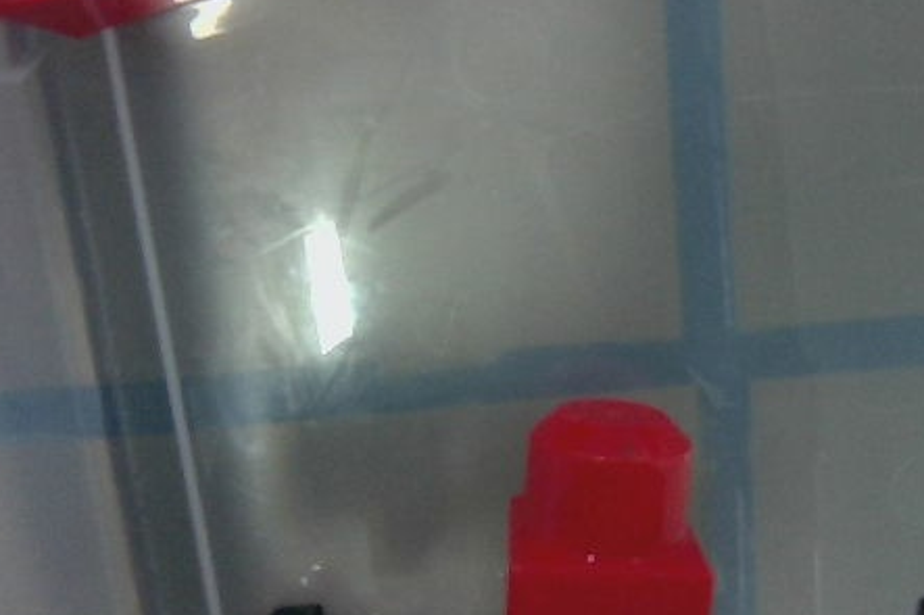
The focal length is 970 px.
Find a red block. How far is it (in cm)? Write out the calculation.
Location: (610, 586)
Edge pixels: (507, 584), (714, 592)
Span in pixels = sqrt((714 - 507)^2 + (592 - 584)^2) = 207 px
True span ≈ 3.1 cm
Distance = focal length * true span / span in pixels = 970 * 3.1 / 207 = 14.5 cm
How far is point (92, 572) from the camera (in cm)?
17.1
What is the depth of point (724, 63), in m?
0.17
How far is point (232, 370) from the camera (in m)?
0.17
